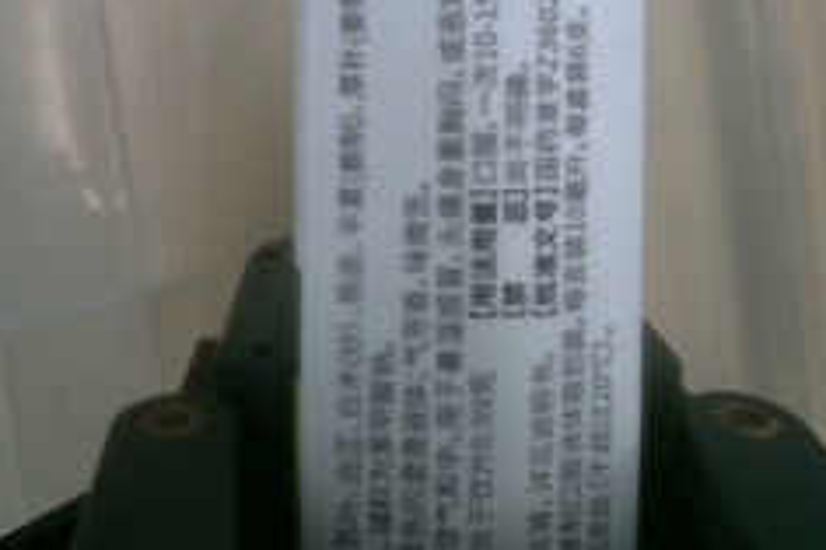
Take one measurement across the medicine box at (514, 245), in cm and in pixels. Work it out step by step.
True span ≈ 3.0 cm
Edge pixels: (299, 245), (638, 245)
Apparent span = 638 − 299 = 339 px
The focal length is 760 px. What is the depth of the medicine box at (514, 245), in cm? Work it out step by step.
Depth = focal length × true span ÷ apparent span = 760 × 3.0 ÷ 339 = 6.7 cm
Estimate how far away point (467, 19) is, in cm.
6.6
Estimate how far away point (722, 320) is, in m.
0.22
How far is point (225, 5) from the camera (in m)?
0.20
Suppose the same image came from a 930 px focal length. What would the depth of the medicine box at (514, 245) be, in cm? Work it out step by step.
Depth = focal length × true span ÷ apparent span = 930 × 3.0 ÷ 339 = 8.2 cm
